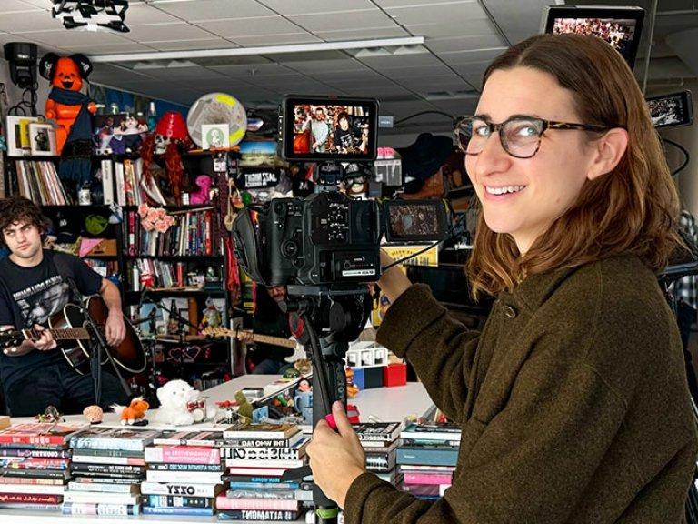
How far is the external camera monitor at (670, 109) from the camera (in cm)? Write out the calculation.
Endpoints: (649, 114), (692, 106)
Actual size ≈ 15.3 cm
Size in the image = √((692 - 649)² + (114 - 106)²) = 44 px
Focal length ≈ 850 px
Depth = focal length × actual size / size in the image = 850 × 15.3 / 44 = 295.6 cm
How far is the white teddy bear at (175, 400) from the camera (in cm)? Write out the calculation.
Endpoints: (177, 379), (177, 425)
Actual size ≈ 14.5 cm
Size in the image = 425 - 379 = 46 px
Depth = focal length × actual size / size in the image = 850 × 14.5 / 46 = 267.9 cm
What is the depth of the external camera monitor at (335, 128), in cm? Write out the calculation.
Endpoints: (280, 127), (378, 127)
Actual size ≈ 19.6 cm
Size in the image = 378 - 280 = 98 px
Depth = focal length × actual size / size in the image = 850 × 19.6 / 98 = 170.0 cm
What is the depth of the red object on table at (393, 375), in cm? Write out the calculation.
Endpoints: (395, 363), (395, 386)
Actual size ≈ 10.6 cm
Size in the image = 386 - 363 = 23 px
Depth = focal length × actual size / size in the image = 850 × 10.6 / 23 = 391.7 cm
